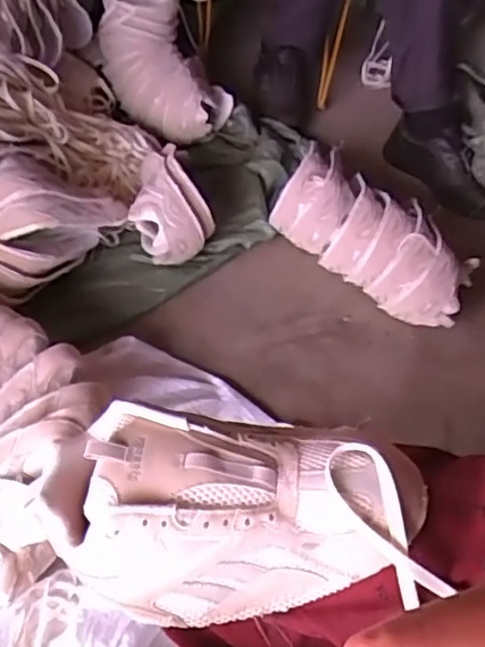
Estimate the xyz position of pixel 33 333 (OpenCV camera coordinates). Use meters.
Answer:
(-0.296, 0.015, 0.910)

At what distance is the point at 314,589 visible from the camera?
386mm

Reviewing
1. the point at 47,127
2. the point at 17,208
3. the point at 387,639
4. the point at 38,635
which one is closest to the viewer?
the point at 387,639

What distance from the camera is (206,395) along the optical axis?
1.033m

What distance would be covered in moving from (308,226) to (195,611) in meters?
0.921

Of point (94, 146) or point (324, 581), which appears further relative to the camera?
point (94, 146)

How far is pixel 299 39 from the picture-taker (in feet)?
5.406

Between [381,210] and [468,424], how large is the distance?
0.389 metres

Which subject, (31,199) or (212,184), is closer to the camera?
(31,199)

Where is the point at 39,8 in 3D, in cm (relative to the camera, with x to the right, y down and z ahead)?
(-38.3, -58.2, 127.9)

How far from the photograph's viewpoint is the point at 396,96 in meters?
1.495

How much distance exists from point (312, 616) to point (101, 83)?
4.314 feet

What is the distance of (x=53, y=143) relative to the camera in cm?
116.8

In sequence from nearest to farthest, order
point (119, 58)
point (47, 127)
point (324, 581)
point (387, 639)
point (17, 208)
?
1. point (387, 639)
2. point (324, 581)
3. point (17, 208)
4. point (47, 127)
5. point (119, 58)

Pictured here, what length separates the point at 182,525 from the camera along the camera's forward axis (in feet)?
1.206

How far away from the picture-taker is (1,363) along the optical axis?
87.0 centimetres

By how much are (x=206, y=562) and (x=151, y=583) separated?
37 millimetres

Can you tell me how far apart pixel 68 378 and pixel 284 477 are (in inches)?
21.45

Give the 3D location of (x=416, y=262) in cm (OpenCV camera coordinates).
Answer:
(27.4, -9.3, 107.8)

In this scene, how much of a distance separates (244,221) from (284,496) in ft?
3.099

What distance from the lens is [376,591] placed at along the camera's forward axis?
389 mm

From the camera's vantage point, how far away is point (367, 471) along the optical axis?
392 millimetres

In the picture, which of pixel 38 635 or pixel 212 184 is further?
pixel 212 184
